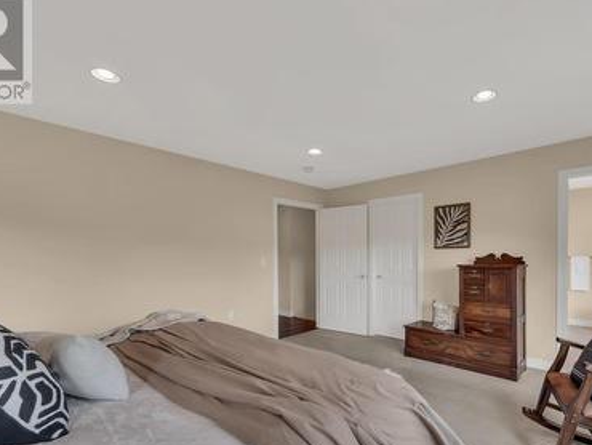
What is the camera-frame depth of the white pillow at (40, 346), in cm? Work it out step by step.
Edge pixels: (18, 336), (64, 336)
Physical size across the line of sight ≈ 21.6 cm
Size in pixels = 64 - 18 = 46 px
Focal length ≈ 310 px
Depth = focal length × physical size / size in pixels = 310 × 21.6 / 46 = 145.6 cm
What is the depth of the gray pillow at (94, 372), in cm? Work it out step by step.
Edge pixels: (52, 367), (124, 368)
Physical size across the line of sight ≈ 29.6 cm
Size in pixels = √((124 - 52)² + (368 - 367)²) = 72 px
Depth = focal length × physical size / size in pixels = 310 × 29.6 / 72 = 127.4 cm
